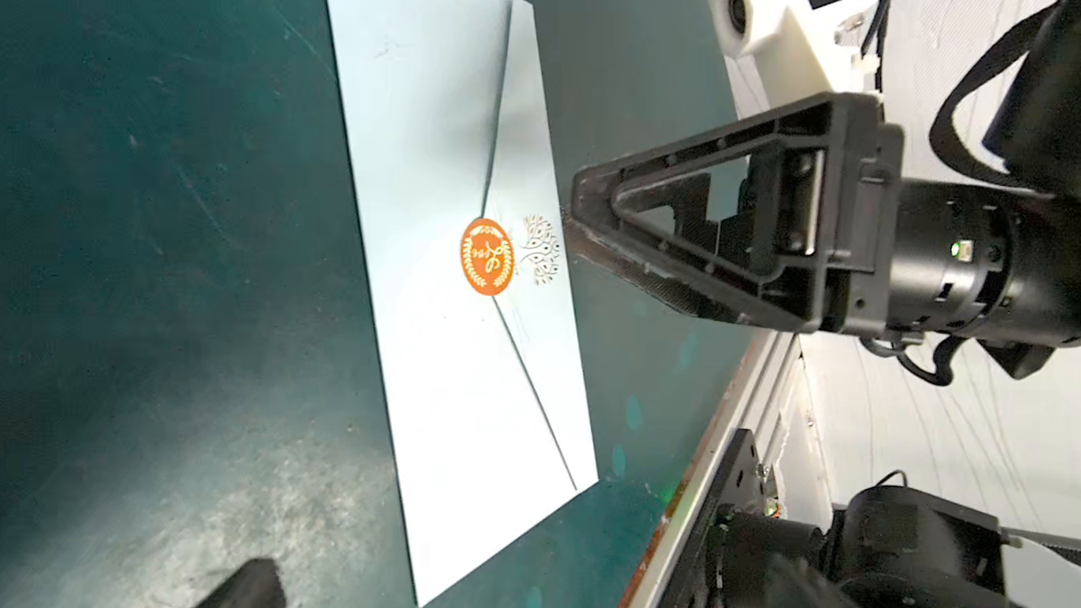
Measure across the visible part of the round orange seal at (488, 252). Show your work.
Physical span ~ 2.9 cm
Edges: (488, 219), (488, 294)
Span in the image = 294 - 219 = 75 px
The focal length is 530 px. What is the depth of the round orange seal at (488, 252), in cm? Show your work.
Distance from the camera = focal length * physical span / span in the image = 530 * 2.9 / 75 = 20.5 cm
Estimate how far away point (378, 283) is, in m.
0.177
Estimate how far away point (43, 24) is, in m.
0.116
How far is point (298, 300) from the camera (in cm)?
15.7
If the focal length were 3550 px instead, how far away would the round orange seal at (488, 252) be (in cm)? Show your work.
Distance from the camera = focal length * physical span / span in the image = 3550 * 2.9 / 75 = 137.3 cm
